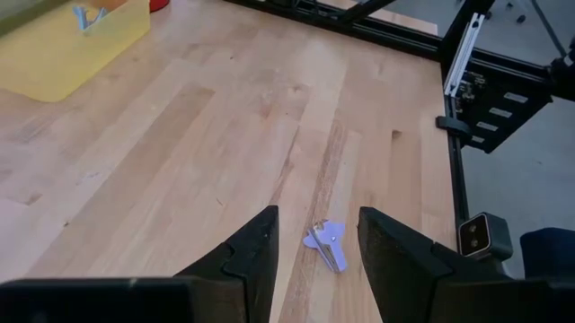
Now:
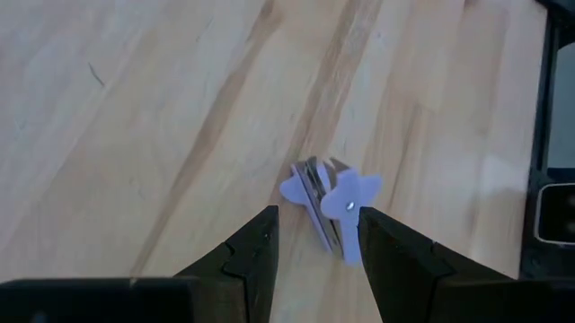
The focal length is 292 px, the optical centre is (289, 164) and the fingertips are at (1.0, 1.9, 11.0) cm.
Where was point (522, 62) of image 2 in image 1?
[436, 160]
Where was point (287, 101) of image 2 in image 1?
[302, 201]
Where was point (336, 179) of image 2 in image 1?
[323, 226]
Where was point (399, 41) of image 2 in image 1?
[356, 164]
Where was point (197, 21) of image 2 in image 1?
[257, 173]
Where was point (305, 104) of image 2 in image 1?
[310, 201]
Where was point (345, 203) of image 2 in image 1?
[330, 236]
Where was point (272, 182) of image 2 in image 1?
[299, 240]
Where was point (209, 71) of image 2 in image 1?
[264, 193]
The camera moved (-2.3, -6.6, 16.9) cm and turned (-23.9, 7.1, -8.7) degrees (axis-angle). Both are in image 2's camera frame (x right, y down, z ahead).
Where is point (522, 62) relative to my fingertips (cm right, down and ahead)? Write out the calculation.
Match in image 1: (436, 160)
Lens distortion: small
With the camera's turn undone = (436, 160) rotated by (23.9, -7.1, 8.7) degrees = (411, 56)
Disparity in x = 411 - 522 = -111 px
Pixels from centre = 411 - 289 = 122 px
Depth = (focal length × move right - pixels from centre × move ahead) / disparity = (292 × (-2.3) - 122 × 16.9) / (-111) = (-671.6 - 2061.8) / (-111) = -2733.4 / (-111) = 24.6 cm
Right of the camera ≈ 19.9 cm
Down from the camera ≈ -8.7 cm
From the fingertips = (right, down, depth) - fingertips = (19.9, -8.7, 24.6) - (1.0, 1.9, 11.0) = (18.9, -10.6, 13.6) cm
Is that point where the fingertips would close? no
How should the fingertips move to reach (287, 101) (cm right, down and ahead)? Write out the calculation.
Match in image 1: (302, 201)
Lens distortion: small
With the camera's turn undone = (302, 201) rotated by (23.9, -7.1, 8.7) degrees = (269, 76)
Disparity in y = 76 - 101 = -25 px
Pixels from centre = 76 - 164 = -88 px
Depth = (focal length × move down - pixels from centre × move ahead) / disparity = (292 × (-6.6) - (-88) × 16.9) / (-25) = (-1927.2 - (-1487.2)) / (-25) = -440 / (-25) = 17.6 cm
Right of the camera = (x - centre x) × depth / focal length = (287 - 289) × 17.6 / 292 = -0.1 cm
Down from the camera = (y - centre y) × depth / focal length = (101 - 164) × 17.6 / 292 = -3.8 cm
From the fingertips = (right, down, depth) - fingertips = (-0.1, -3.8, 17.6) - (1.0, 1.9, 11.0) = (-1.1, -5.7, 6.6) cm
Is that point where the fingertips would close? no
